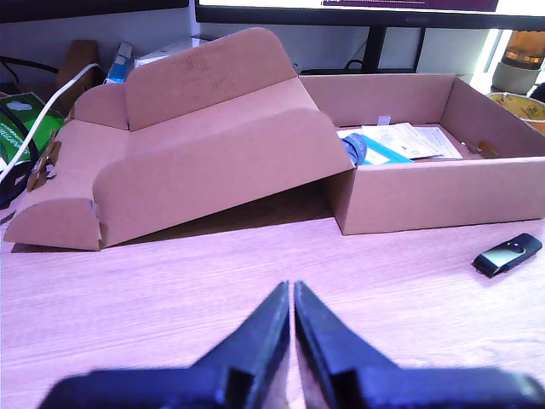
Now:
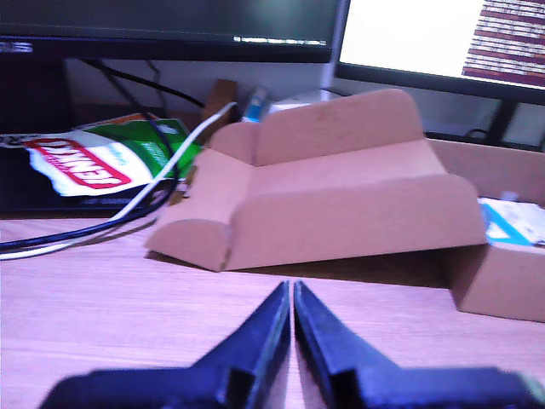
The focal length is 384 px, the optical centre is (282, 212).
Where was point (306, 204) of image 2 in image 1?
[173, 161]
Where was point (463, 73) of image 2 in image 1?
[323, 3]
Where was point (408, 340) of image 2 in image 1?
[298, 272]
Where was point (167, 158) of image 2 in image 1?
[22, 138]
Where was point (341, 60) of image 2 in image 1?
[202, 3]
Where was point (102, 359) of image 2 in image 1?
out of view
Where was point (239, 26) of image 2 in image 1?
out of view
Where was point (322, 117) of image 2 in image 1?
[189, 66]
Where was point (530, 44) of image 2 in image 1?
out of view
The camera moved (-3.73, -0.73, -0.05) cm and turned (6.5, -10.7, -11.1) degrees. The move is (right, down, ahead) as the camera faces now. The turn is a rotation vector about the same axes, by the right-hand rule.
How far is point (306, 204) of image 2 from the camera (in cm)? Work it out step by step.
In image 1: (173, 161)
Lens distortion: small
With the camera's turn undone = (173, 161) rotated by (-6.5, 10.7, 11.1) degrees = (255, 193)
Shift in x = 255 - 306 = -51 px
Pixels from centre = 255 - 282 = -27 px
Depth = (focal length * move right - pixels from centre * move ahead) / shift = (384 * (-3.73) - (-27) * (-0.05)) / (-51) = (-1432.32 - 1.35) / (-51) = -1433.67 / (-51) = 28.1 cm
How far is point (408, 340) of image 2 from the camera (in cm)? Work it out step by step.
In image 1: (298, 272)
Lens distortion: small
With the camera's turn undone = (298, 272) rotated by (-6.5, 10.7, 11.1) degrees = (355, 329)
Shift in x = 355 - 408 = -53 px
Pixels from centre = 355 - 282 = 73 px
Depth = (focal length * move right - pixels from centre * move ahead) / shift = (384 * (-3.73) - 73 * (-0.05)) / (-53) = (-1432.32 - (-3.65)) / (-53) = -1428.67 / (-53) = 27.0 cm
